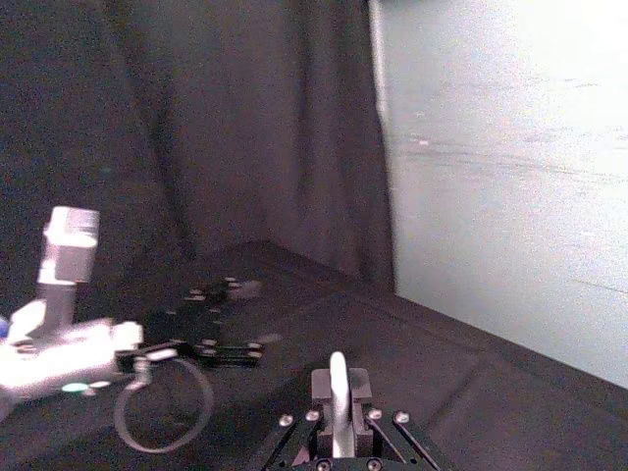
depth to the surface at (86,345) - 33.8 cm
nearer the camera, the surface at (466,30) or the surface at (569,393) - The surface at (569,393)
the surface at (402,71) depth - 81.3 cm
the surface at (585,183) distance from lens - 62.5 cm
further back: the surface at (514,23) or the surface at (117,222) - The surface at (117,222)
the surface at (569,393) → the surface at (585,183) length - 38.5 cm
